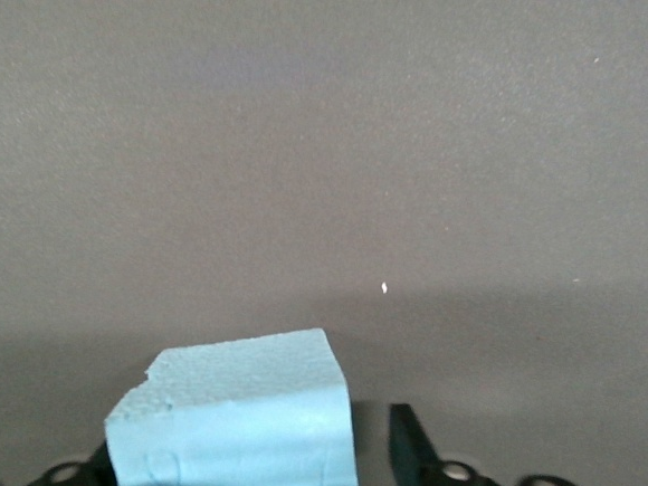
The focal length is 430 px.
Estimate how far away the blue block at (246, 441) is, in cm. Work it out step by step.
Real size ≈ 5.7 cm
Opposite edges: (110, 455), (350, 431)
Apparent size = √((350 - 110)² + (455 - 431)²) = 241 px
Distance from the camera = focal length × real size / apparent size = 430 × 5.7 / 241 = 10.2 cm
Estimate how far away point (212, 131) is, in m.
0.153
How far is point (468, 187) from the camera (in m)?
0.161
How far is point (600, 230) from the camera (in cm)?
16.7
